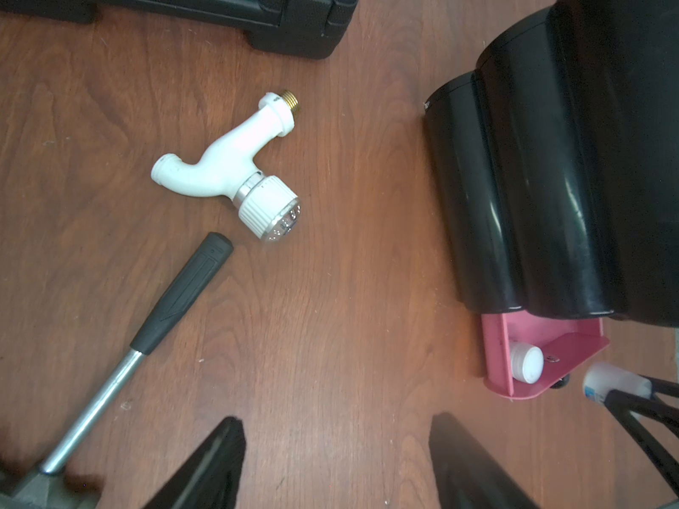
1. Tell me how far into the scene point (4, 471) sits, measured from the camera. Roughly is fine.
About 14 cm.
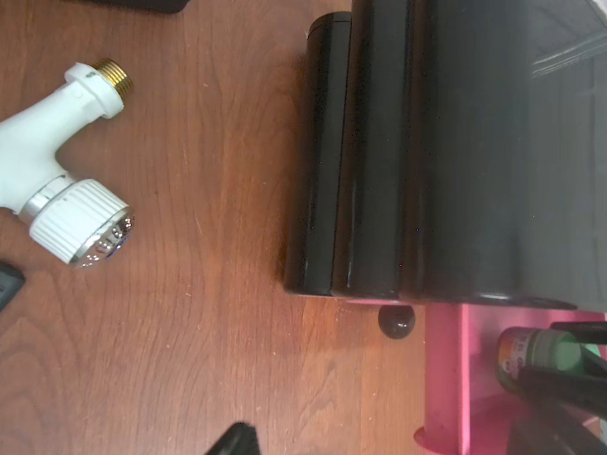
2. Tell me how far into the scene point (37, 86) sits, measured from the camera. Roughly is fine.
About 23 cm.
